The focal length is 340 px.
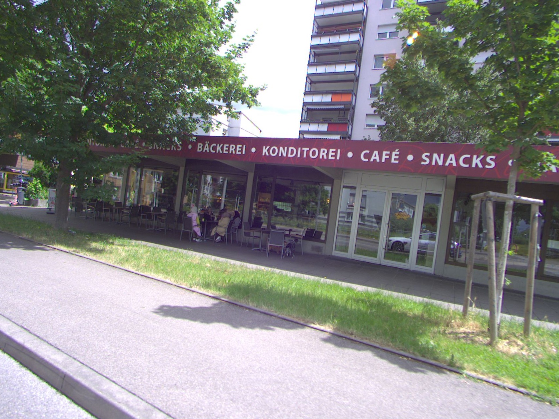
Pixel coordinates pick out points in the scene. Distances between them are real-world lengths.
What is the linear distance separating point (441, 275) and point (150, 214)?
11622 mm

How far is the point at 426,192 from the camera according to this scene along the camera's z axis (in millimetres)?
11167

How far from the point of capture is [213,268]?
26.9ft

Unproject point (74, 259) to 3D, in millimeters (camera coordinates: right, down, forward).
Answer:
(-4098, 956, 6797)

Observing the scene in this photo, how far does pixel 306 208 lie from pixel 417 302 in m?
12.7

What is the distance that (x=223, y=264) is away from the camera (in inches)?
340

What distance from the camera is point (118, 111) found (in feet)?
34.5

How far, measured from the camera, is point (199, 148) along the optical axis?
11.7 metres

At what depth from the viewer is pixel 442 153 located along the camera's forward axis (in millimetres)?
8502

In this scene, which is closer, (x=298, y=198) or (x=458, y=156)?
(x=458, y=156)

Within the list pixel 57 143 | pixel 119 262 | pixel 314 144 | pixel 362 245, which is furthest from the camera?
pixel 362 245

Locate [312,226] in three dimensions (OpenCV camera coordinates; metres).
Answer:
(1.52, 0.75, 16.10)

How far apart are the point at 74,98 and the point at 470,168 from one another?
9.26 m

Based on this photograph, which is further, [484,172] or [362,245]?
[362,245]

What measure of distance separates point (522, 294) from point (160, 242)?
11.1 metres

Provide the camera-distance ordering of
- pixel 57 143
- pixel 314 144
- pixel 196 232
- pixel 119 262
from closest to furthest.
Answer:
pixel 119 262, pixel 57 143, pixel 314 144, pixel 196 232

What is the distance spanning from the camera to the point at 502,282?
4829 mm

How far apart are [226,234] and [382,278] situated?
19.3 feet

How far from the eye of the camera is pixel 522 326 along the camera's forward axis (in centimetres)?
576

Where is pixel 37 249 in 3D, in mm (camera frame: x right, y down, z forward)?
(-5189, 835, 7304)

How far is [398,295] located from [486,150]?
10.8ft

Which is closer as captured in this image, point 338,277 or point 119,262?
point 119,262

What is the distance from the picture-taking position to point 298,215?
18.8 m
